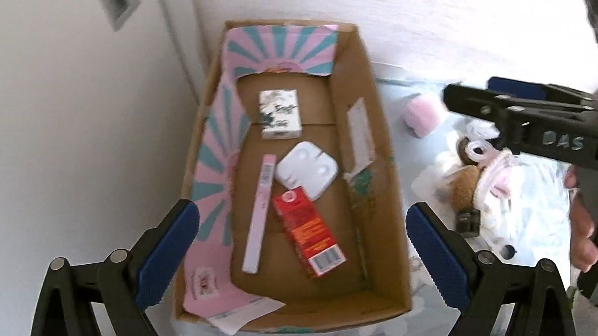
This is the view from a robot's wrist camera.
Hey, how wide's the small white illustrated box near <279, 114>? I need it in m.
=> Just about 0.056 m.
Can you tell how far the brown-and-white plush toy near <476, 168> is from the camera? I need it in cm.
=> Around 33.4 cm.
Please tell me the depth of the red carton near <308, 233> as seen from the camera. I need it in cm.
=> I'd estimate 27.0 cm.
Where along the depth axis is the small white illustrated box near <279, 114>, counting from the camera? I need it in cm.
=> 36.6 cm, roughly.
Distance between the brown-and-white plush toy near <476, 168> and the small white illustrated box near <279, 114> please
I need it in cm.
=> About 31.6 cm, straight-line.
